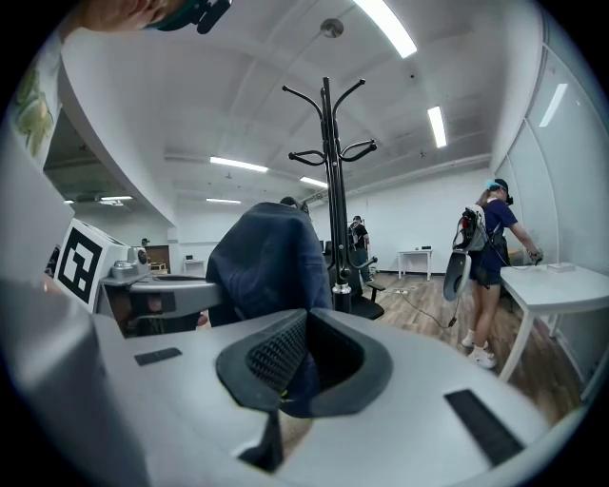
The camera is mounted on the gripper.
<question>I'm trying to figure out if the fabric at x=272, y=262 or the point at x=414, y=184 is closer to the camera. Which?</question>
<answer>fabric at x=272, y=262</answer>
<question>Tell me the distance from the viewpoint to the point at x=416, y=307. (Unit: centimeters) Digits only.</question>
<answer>184.2</answer>
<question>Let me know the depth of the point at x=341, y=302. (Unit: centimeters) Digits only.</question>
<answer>39.0</answer>
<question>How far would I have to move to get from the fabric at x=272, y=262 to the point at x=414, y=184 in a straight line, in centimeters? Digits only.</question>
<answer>470.9</answer>
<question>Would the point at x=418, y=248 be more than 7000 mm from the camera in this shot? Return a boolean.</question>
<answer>false</answer>
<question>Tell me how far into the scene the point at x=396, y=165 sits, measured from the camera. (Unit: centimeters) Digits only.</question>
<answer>338.6</answer>
